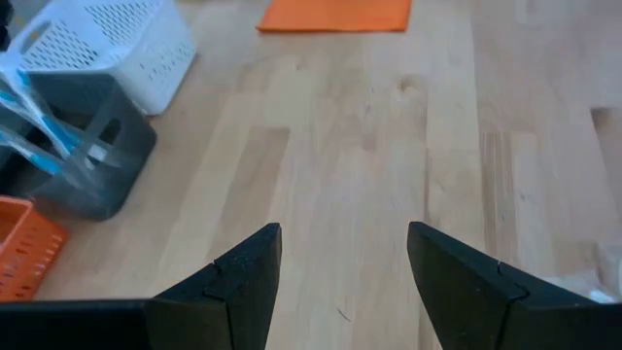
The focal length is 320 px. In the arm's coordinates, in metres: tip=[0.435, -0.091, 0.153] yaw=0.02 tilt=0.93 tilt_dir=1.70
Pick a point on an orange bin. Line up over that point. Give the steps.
Orange bin: at (33, 238)
Where the gripper would land: (358, 312)
Error right in the picture ≈ -0.297 m
Error up in the picture ≈ 0.069 m
Picture right, in the arm's axes = (cos(yaw), sin(yaw)) = (cos(0.02), sin(0.02)) = (1.000, 0.020)
Picture up, in the arm's axes = (-sin(yaw), cos(yaw)) = (-0.020, 1.000)
Move = error right * picture right + error up * picture up = -0.297 * (1.000, 0.020) + 0.069 * (-0.020, 1.000) = (-0.298, 0.063) m
Goal = tip + move = (0.435, -0.091) + (-0.298, 0.063) = (0.137, -0.028) m
Distance to move = sqrt((-0.298)^2 + 0.063^2) = 0.305 m
Lined up to begin with (within 0.02 m)? 0.305 >= 0.02, so no
